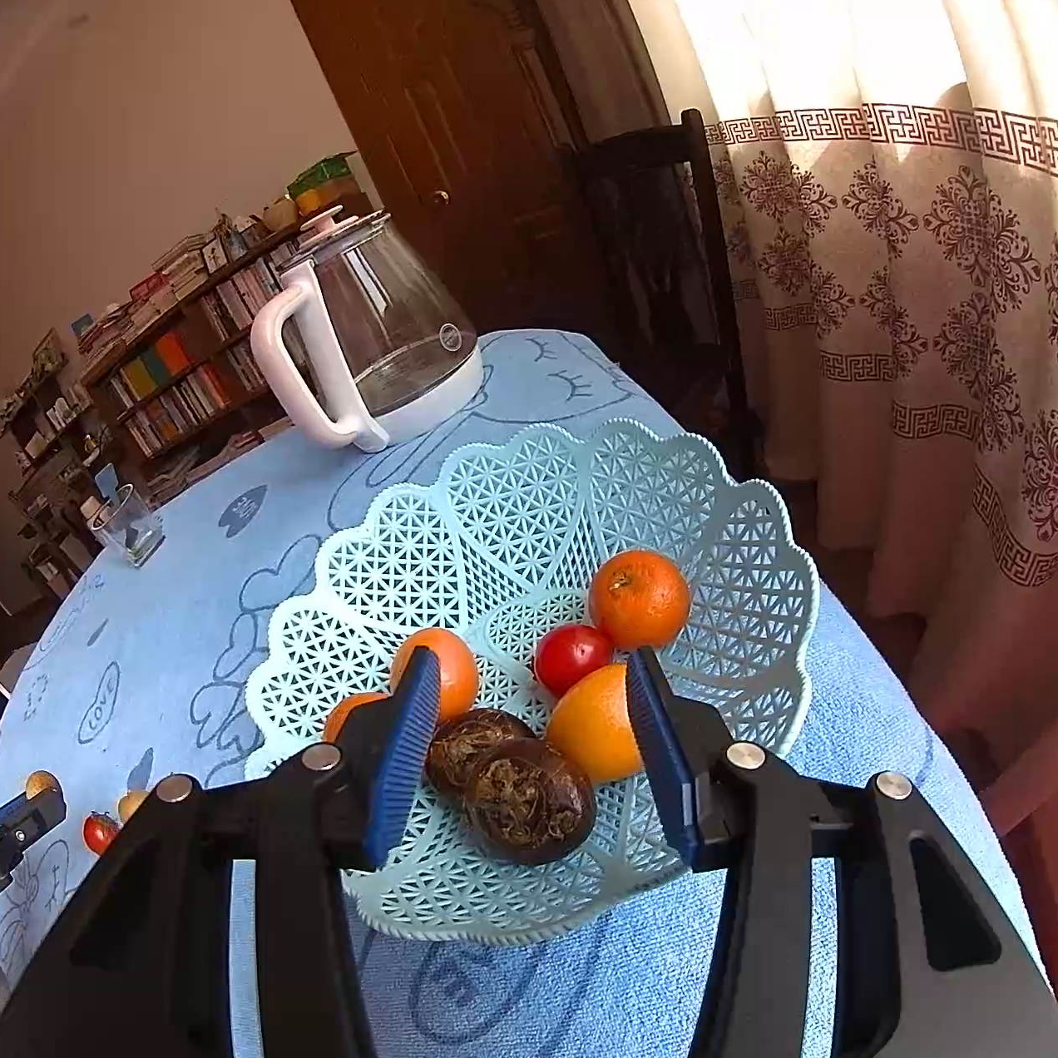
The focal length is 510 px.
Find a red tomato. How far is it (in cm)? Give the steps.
Location: (572, 657)
Edge pixels: (535, 677), (603, 632)
Size in the image = √((603 - 535)² + (677 - 632)²) = 82 px
True size ≈ 3.0 cm
Distance = focal length · true size / size in the image = 510 · 3.0 / 82 = 18.7 cm
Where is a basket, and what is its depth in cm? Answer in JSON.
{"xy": [535, 461], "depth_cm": 24.9}
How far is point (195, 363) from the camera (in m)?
1.77
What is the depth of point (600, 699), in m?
0.15
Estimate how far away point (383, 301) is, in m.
0.37
